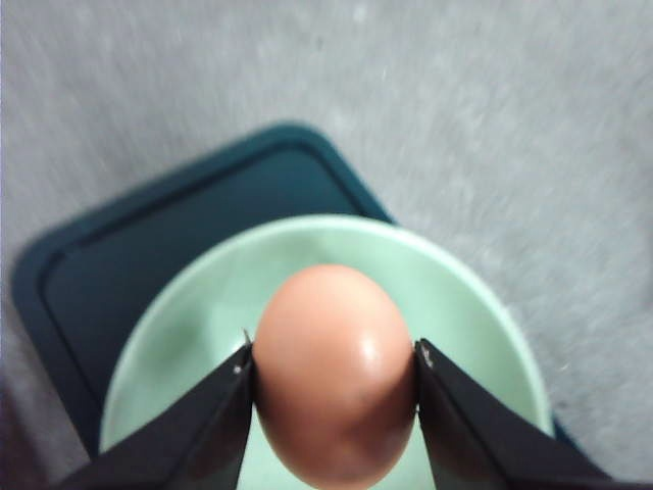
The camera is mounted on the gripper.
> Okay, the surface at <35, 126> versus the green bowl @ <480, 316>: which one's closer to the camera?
The green bowl @ <480, 316>
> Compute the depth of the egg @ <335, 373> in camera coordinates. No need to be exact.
10cm
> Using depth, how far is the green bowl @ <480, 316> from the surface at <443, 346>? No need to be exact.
2cm
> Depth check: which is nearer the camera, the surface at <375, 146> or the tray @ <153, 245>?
The tray @ <153, 245>
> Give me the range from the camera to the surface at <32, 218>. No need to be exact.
22cm
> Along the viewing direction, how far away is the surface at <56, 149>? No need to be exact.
24cm
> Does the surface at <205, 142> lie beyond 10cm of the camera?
Yes
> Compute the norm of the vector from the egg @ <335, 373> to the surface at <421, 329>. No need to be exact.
9cm
